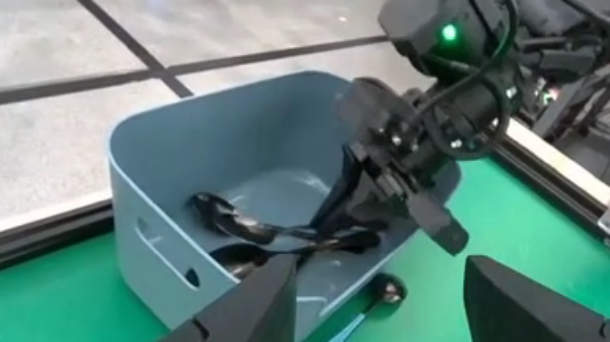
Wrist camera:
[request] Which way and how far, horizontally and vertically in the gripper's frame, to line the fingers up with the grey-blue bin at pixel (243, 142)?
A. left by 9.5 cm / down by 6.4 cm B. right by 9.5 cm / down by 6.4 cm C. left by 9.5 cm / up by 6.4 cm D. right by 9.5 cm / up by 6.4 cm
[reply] A.
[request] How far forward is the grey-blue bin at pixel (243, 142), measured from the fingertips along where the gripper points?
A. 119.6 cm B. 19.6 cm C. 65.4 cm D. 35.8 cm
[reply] D.
